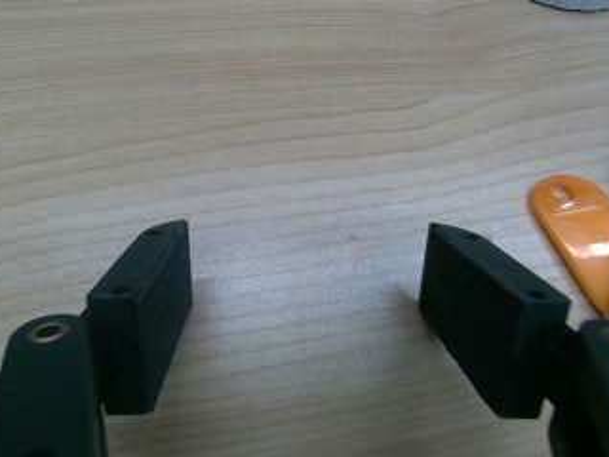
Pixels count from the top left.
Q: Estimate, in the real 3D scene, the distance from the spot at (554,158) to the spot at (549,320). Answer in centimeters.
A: My estimate is 9 centimeters.
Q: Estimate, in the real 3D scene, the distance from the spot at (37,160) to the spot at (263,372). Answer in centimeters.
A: My estimate is 10 centimeters.
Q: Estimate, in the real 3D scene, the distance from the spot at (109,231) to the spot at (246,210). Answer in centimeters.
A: My estimate is 4 centimeters.
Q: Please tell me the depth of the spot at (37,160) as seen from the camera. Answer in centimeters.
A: That's 12 centimeters.
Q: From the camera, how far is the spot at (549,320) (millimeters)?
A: Roughly 67 millimeters.
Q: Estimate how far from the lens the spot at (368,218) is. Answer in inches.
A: Close to 5 inches.
